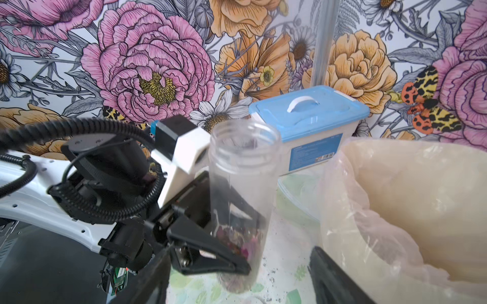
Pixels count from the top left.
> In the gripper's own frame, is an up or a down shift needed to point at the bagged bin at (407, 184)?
Shift down.
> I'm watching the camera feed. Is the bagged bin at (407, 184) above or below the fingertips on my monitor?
The bagged bin at (407, 184) appears above the fingertips in the camera image.
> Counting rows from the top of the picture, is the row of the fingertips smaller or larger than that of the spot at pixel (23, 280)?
The row number is smaller for the fingertips.
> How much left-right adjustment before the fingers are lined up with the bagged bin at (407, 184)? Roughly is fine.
30 centimetres to the right, approximately.
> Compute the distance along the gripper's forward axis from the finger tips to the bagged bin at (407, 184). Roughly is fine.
20 centimetres from the fingertips.
